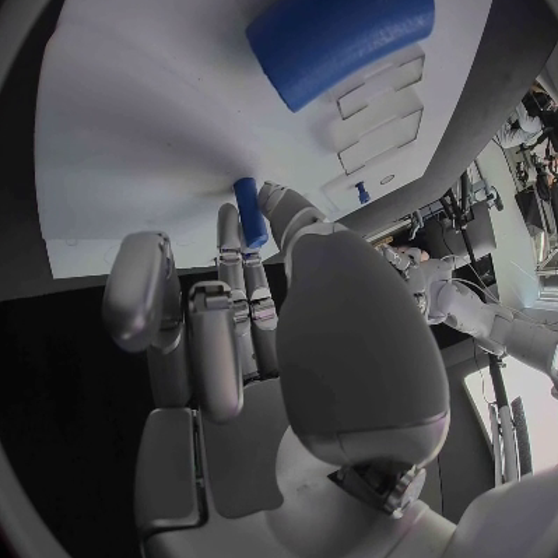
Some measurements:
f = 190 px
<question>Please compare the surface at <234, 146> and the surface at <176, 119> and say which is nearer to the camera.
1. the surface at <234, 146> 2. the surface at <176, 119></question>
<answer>2.</answer>
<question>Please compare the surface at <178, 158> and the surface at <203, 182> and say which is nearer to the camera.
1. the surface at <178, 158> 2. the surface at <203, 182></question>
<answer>1.</answer>
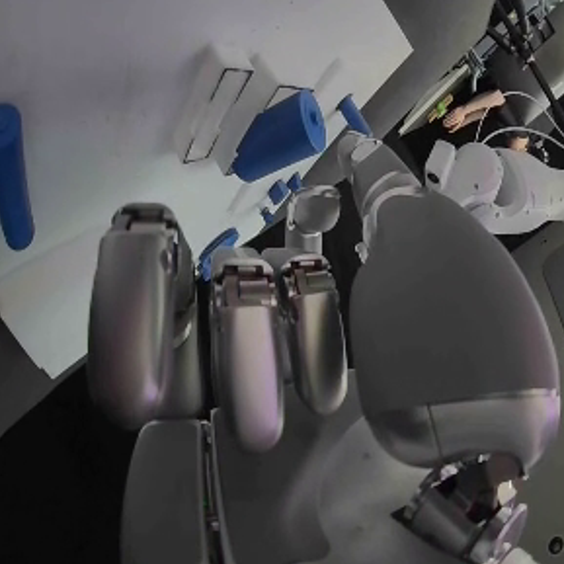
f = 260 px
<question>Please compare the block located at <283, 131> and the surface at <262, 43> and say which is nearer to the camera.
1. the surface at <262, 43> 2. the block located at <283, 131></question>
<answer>1.</answer>
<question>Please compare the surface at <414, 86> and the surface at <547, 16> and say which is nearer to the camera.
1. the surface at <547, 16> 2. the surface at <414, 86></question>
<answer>2.</answer>
